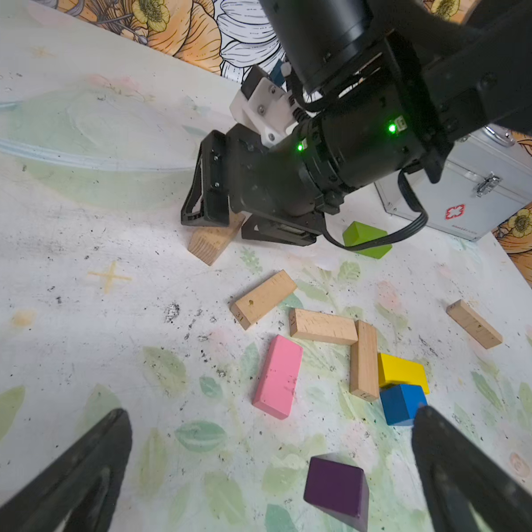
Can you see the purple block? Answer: Yes.
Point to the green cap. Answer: No green cap visible.
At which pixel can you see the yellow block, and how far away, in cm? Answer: (402,370), 32.2 cm
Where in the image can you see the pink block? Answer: (278,377)
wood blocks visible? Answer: Yes.
